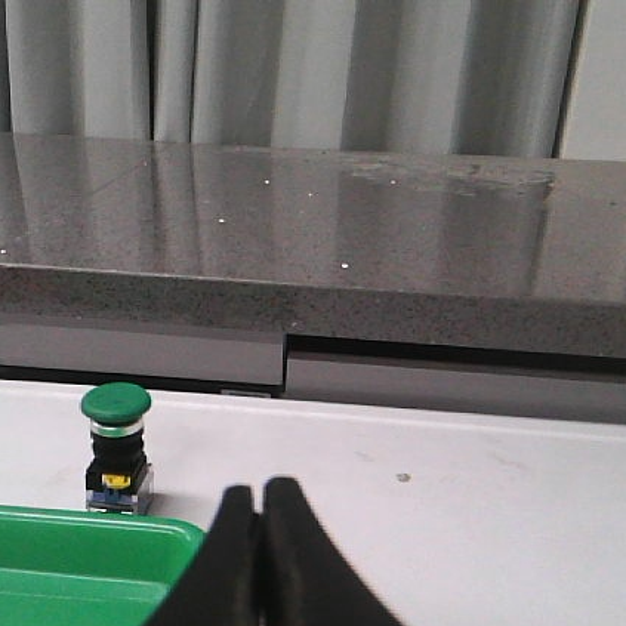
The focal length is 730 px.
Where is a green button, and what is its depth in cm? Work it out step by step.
Location: (116, 403)
Edges: (82, 403), (150, 403)
Span in pixels = 150 - 82 = 68 px
Actual span ≈ 3.6 cm
Distance = focal length * actual span / span in pixels = 730 * 3.6 / 68 = 38.6 cm
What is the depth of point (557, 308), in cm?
50.1
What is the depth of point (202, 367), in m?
0.57
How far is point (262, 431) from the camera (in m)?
0.52
